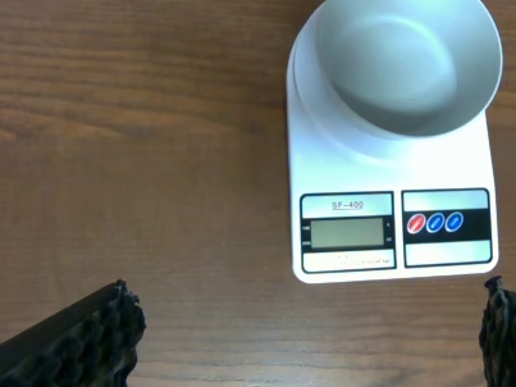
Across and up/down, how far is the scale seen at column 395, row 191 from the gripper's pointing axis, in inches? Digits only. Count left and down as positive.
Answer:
(-2.2, 2.9)
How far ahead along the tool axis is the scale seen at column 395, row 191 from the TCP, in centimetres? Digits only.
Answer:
19.1
